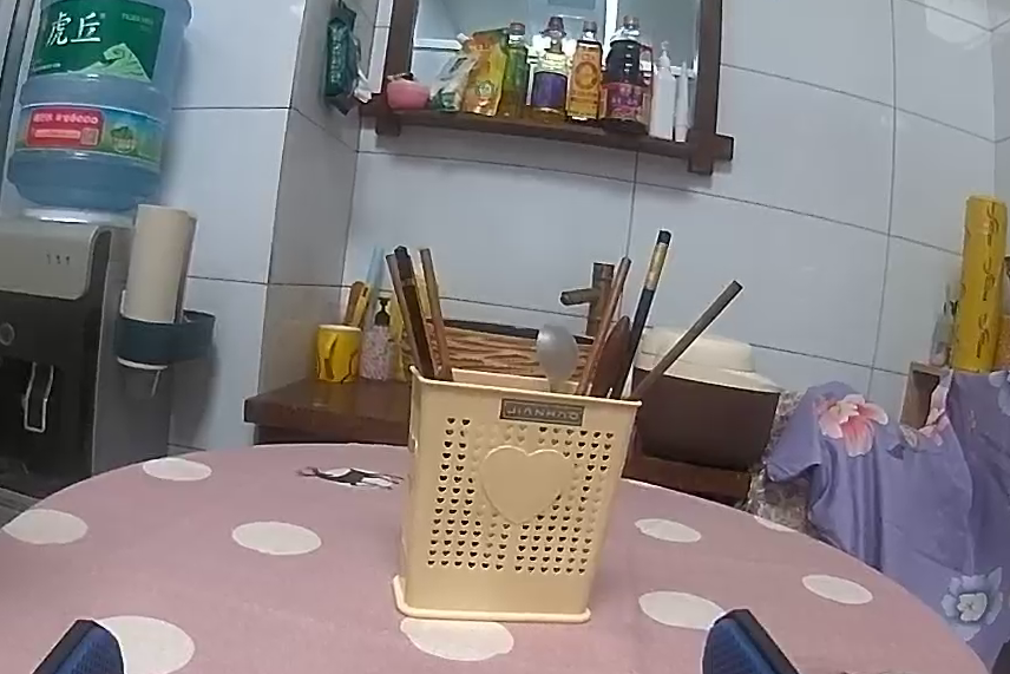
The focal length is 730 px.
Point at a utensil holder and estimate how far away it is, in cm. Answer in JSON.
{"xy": [513, 482], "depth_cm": 44.3}
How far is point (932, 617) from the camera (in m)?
0.494
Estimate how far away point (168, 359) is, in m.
1.003
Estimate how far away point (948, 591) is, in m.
0.899
